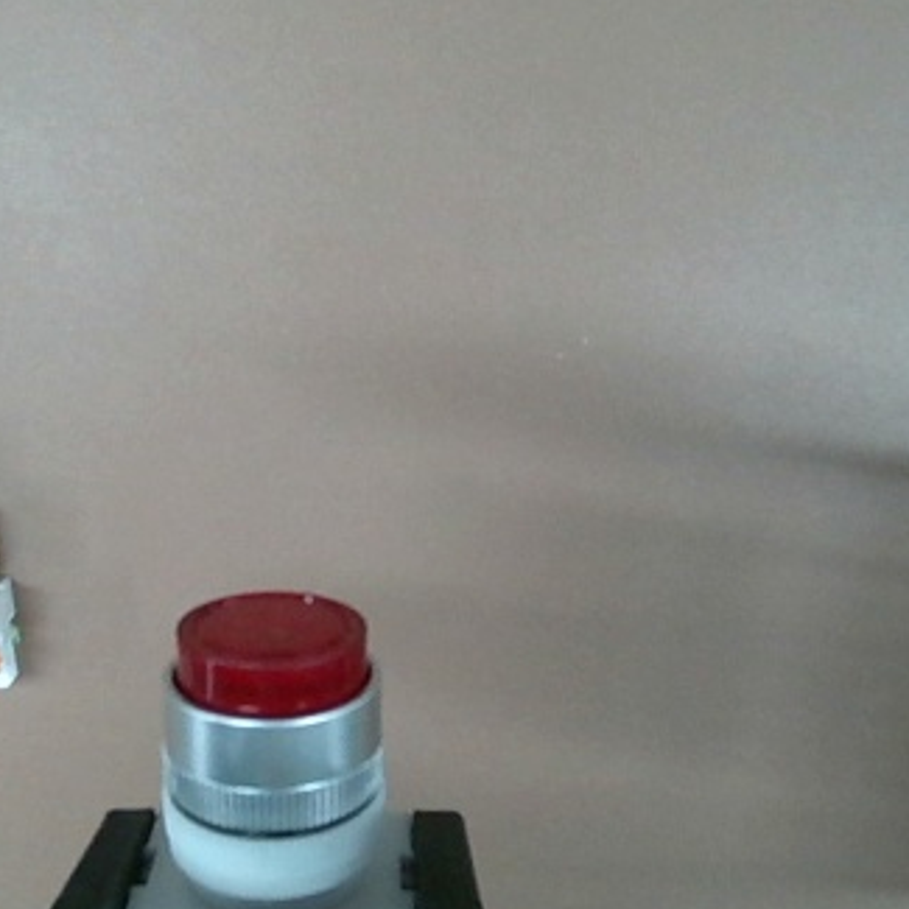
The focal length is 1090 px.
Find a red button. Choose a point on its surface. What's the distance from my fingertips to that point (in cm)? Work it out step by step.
Where the fingertips would meet: at (279, 908), depth ≈ 16.4 cm
Red button: at (272, 655), depth ≈ 12.5 cm
Ahead = object depth - fingertip depth = 12.5 - 16.4 = -3.9 cm
Right of the fingertips ≈ 0.2 cm
Down from the fingertips ≈ -4.4 cm
Straight-line distance = √(ahead² + right² + down²) = √((-3.9)² + 0.2² + (-4.4)²) = 5.9 cm
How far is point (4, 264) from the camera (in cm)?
36.0
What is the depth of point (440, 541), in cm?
38.6
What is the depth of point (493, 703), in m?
0.40
